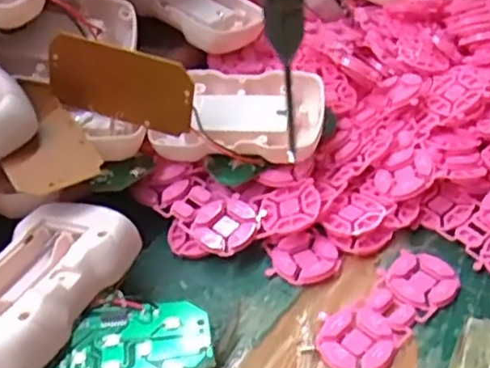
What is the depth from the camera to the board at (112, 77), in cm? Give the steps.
Opposite edges: (48, 63), (193, 102)
True span across the view ~ 7.1 cm
Span in the image = sqrt((193 - 48)**2 + (102 - 63)**2) = 150 px
Focal length ~ 620 px
Depth = focal length * true span / span in the image = 620 * 7.1 / 150 = 29.3 cm
